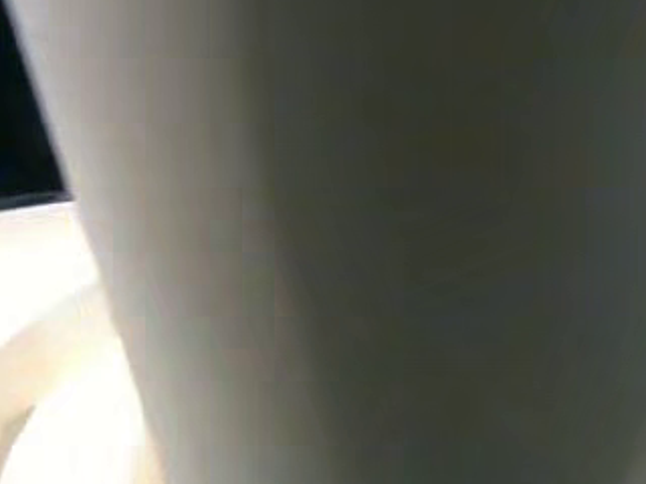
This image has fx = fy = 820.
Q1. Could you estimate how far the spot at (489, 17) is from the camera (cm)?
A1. 4.1 centimeters from the camera.

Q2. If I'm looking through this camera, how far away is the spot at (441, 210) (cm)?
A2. Depth: 4.5 centimeters.

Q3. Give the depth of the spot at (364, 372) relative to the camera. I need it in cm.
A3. Roughly 4.9 centimeters from the viewpoint.

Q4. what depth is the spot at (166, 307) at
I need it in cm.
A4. Approximately 5.4 centimeters.

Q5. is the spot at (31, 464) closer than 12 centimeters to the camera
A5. No

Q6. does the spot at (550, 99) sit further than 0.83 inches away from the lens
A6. Yes

